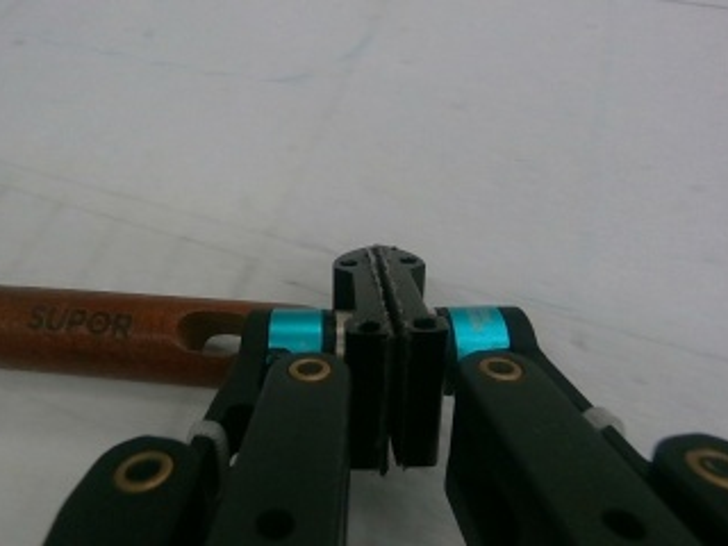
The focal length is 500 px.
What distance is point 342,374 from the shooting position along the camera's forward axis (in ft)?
0.22

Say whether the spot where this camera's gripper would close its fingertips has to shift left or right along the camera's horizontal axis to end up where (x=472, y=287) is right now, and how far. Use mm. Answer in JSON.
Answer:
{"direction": "right", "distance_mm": 26}

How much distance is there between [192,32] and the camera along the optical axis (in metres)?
0.16

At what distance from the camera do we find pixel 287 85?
0.15 m

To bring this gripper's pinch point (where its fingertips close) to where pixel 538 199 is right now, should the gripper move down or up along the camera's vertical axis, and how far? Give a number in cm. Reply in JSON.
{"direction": "up", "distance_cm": 2.6}

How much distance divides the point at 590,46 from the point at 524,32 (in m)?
0.02

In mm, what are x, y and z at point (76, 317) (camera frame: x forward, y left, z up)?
(97, 59, -9)

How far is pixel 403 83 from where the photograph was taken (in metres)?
0.15

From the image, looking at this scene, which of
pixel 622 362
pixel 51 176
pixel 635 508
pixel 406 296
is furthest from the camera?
pixel 51 176

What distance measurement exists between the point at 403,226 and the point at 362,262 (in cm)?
3.4

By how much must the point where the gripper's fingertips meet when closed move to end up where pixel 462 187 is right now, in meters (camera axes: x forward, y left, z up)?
(0.020, -0.026, 0.029)

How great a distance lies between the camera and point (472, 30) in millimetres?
165

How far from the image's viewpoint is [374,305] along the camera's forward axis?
0.271 ft

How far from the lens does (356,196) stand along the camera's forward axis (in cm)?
13.1

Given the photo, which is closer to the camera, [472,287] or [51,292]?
[51,292]

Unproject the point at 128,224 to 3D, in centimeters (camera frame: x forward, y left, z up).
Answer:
(12.6, 6.2, 1.3)

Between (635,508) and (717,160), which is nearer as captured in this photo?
(635,508)

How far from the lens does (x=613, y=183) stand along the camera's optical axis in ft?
0.44

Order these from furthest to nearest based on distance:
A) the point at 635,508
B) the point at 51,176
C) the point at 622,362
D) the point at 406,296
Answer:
the point at 51,176, the point at 622,362, the point at 406,296, the point at 635,508

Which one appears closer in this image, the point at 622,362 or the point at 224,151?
the point at 622,362

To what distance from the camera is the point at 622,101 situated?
0.489ft

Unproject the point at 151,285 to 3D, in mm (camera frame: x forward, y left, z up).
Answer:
(118, 52, -3)

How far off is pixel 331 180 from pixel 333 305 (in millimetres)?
46

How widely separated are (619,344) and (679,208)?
1.72 inches

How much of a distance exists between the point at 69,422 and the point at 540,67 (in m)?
0.16

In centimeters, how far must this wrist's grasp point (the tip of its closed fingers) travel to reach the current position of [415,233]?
2.5

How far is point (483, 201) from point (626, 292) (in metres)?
0.04
